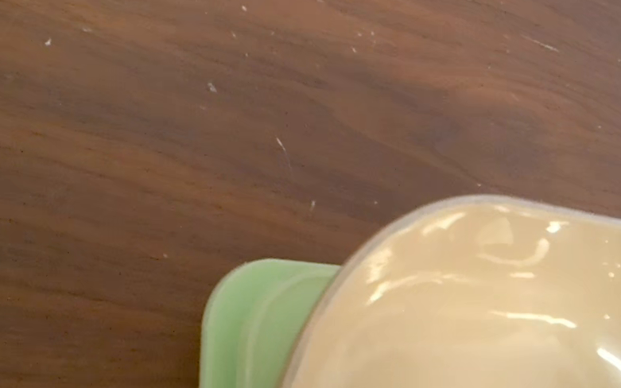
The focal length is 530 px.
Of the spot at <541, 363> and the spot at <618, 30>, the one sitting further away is the spot at <618, 30>.
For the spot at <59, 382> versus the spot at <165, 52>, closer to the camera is the spot at <59, 382>.
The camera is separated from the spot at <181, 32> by 174 mm.
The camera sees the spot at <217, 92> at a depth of 176 mm.
